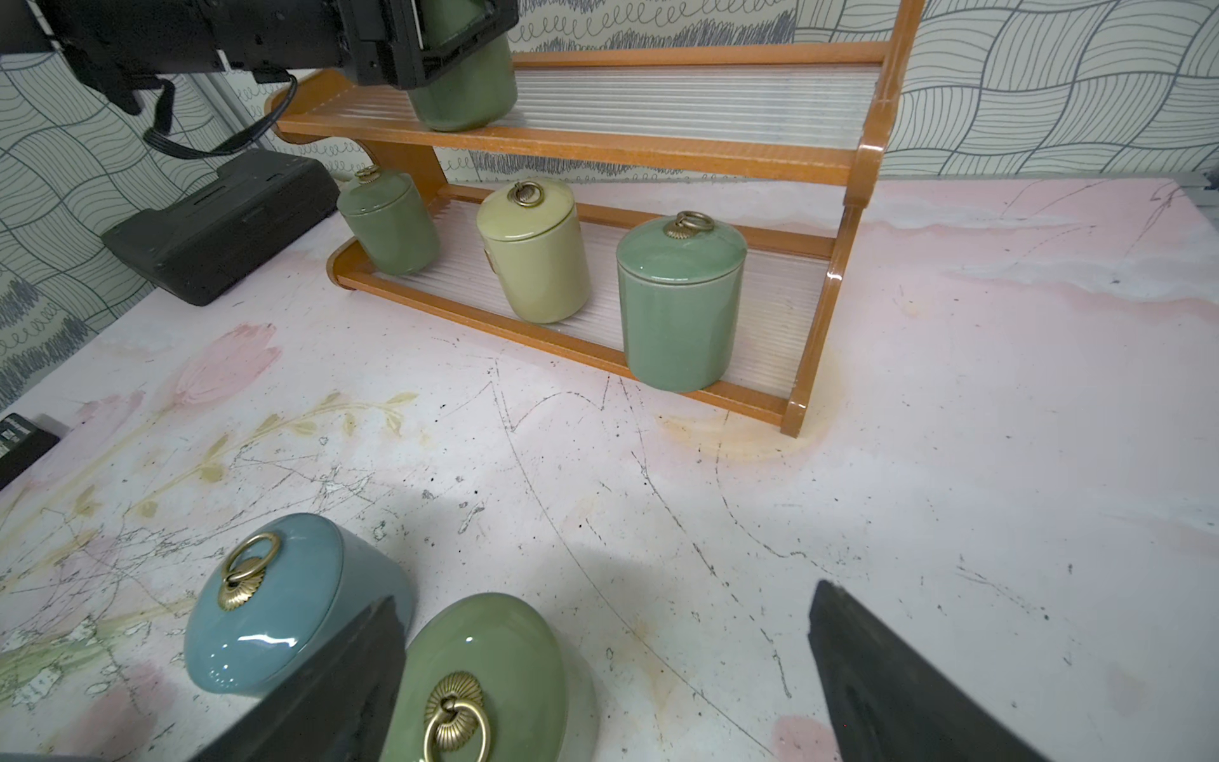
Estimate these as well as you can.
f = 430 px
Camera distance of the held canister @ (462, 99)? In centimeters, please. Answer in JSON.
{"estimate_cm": 27.8}
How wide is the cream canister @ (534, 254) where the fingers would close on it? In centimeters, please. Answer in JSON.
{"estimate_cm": 7.6}
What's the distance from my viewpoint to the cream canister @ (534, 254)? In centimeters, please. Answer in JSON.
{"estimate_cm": 32.3}
